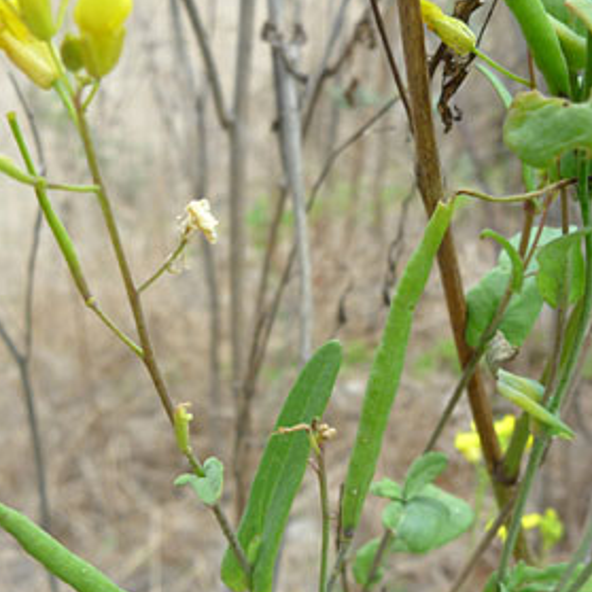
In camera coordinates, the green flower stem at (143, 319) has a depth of 138mm.
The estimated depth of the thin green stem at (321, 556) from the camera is 157mm.
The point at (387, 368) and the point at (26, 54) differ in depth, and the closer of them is the point at (26, 54).
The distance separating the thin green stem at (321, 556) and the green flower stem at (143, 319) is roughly 43mm.
